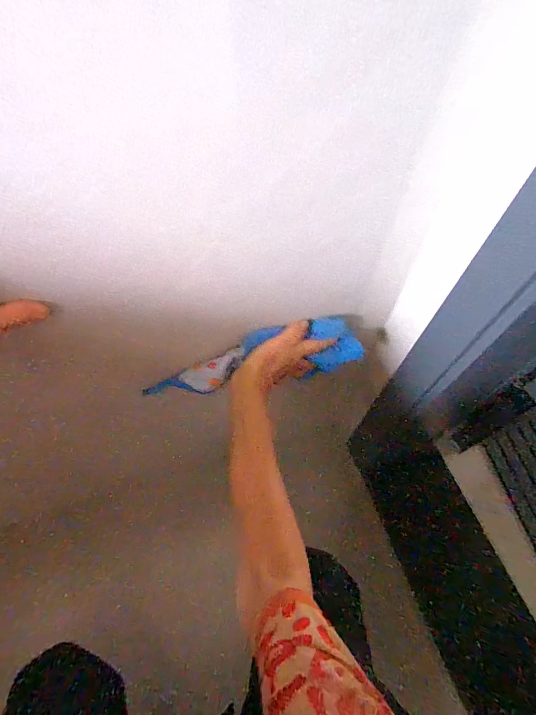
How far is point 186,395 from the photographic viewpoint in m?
0.416

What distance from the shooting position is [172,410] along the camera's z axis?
403 millimetres

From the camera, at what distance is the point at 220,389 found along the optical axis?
1.406ft

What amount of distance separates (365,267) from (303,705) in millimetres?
436

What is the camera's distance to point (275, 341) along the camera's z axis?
415 millimetres

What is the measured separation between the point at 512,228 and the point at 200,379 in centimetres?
33.6

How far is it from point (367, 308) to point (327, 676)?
40.2 centimetres

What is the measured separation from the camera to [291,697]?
229mm

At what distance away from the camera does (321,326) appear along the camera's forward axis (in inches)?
17.49

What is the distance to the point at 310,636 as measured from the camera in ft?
0.859

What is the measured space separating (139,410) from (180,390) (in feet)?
0.172

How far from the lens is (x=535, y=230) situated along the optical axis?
0.862 feet

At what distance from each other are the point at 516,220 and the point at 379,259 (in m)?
0.203

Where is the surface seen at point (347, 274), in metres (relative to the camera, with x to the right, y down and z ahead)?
(0.106, -0.111, 0.481)

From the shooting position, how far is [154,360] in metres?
0.406

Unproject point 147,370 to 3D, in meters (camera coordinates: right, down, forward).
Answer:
(-0.134, 0.015, 0.398)

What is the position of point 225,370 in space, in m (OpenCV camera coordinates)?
(-0.052, 0.016, 0.438)

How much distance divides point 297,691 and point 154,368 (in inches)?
11.99
